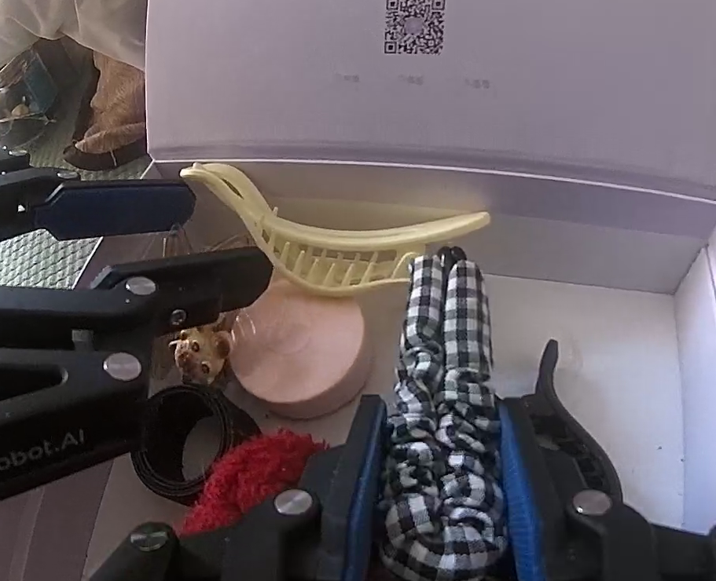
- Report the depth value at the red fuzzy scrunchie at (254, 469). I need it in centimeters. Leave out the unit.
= 10.9
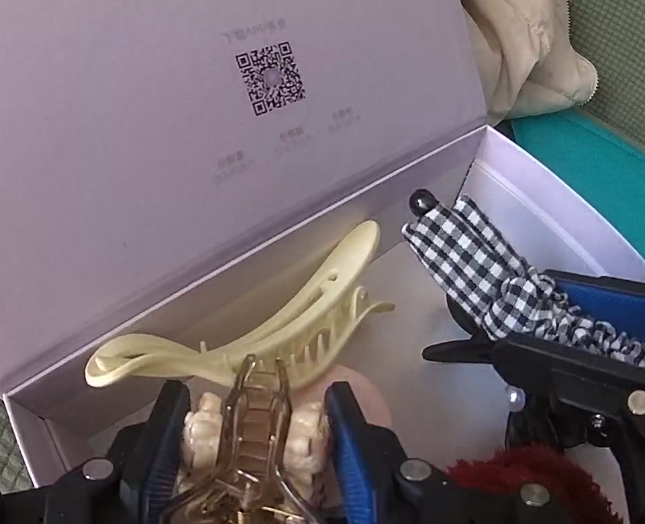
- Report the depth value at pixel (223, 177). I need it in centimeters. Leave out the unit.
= 11.0
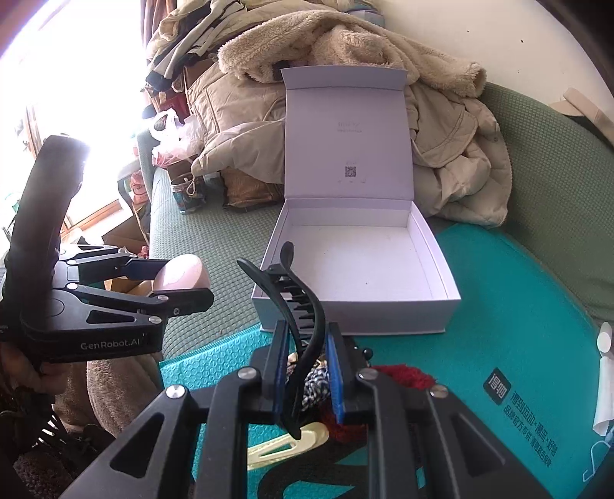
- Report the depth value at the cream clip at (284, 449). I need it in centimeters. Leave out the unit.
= 16.0
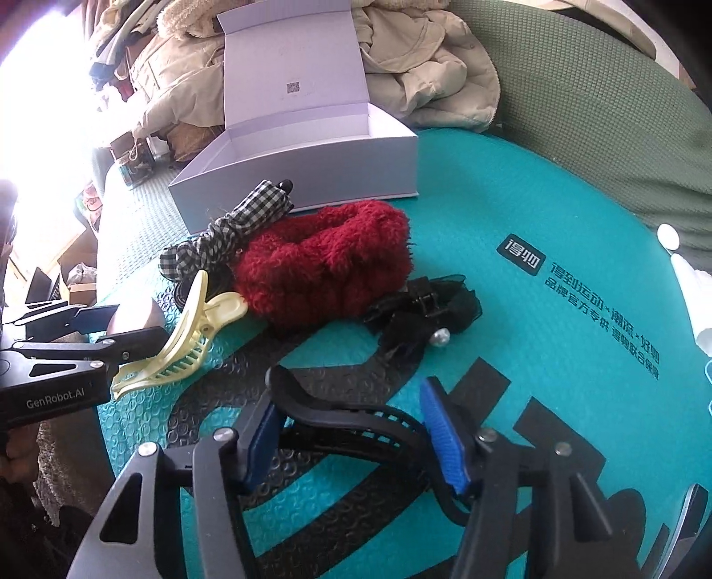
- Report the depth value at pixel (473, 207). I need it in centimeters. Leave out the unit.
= 23.2
